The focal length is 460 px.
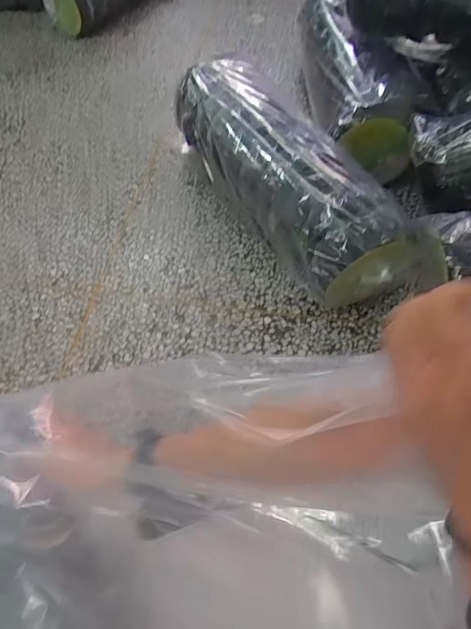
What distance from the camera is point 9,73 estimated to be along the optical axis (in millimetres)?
1262

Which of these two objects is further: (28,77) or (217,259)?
(28,77)

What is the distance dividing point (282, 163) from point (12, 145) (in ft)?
2.37

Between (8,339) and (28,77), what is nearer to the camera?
(8,339)

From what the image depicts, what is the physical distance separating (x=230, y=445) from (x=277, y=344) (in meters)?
0.33

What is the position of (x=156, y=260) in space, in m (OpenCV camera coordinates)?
(-0.146, -0.101, 0.850)

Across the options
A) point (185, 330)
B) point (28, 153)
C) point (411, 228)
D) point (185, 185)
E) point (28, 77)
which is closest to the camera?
point (411, 228)

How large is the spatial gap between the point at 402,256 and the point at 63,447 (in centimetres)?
50.2

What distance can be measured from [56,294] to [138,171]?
0.35 metres

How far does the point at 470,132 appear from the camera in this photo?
28.49 inches

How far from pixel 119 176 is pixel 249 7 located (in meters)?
0.79

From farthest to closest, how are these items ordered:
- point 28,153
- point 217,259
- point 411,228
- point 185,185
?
point 28,153
point 185,185
point 217,259
point 411,228

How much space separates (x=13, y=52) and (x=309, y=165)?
3.637 feet

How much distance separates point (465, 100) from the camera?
843 millimetres

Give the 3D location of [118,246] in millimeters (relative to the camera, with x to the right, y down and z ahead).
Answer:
(-223, -129, 876)

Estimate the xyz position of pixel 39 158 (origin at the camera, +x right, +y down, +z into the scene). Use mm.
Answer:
(-451, -360, 1053)

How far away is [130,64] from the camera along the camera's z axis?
47.75 inches

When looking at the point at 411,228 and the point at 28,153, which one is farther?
the point at 28,153

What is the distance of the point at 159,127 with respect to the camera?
107.3 cm

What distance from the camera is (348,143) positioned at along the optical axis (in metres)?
0.81

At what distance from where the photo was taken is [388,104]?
0.80 m

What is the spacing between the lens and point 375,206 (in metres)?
0.66

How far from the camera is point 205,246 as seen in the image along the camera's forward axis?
0.87 m
